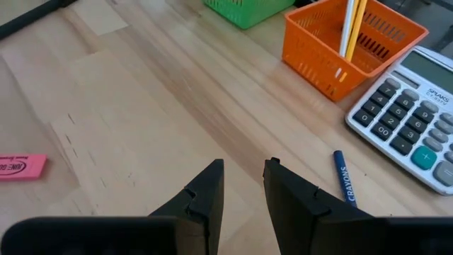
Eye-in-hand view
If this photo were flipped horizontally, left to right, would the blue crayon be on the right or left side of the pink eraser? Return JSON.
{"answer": "left"}
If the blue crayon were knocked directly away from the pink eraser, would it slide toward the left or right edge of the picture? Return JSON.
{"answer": "right"}
